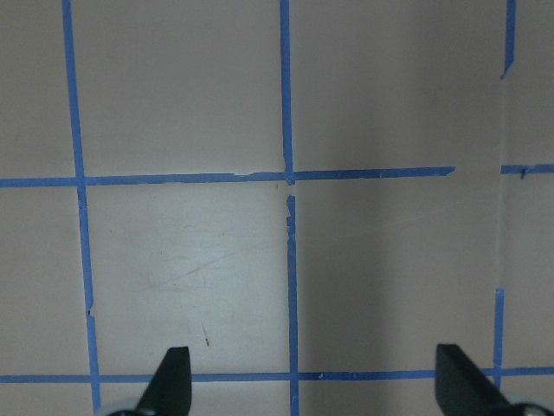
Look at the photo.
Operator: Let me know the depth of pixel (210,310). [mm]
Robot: 474
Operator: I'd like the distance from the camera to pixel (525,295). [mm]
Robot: 463
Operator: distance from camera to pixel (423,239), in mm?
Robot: 459
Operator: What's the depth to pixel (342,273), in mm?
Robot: 466
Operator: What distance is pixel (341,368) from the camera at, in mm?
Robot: 479
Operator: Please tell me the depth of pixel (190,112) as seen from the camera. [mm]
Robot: 450
